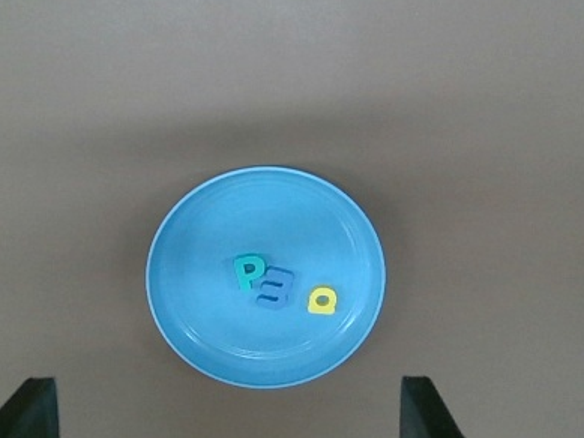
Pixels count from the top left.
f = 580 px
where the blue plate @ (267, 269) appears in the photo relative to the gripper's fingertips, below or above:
Above
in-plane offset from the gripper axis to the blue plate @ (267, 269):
Right: 0.4 inches, down: 2.0 inches
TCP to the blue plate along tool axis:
12.9 inches
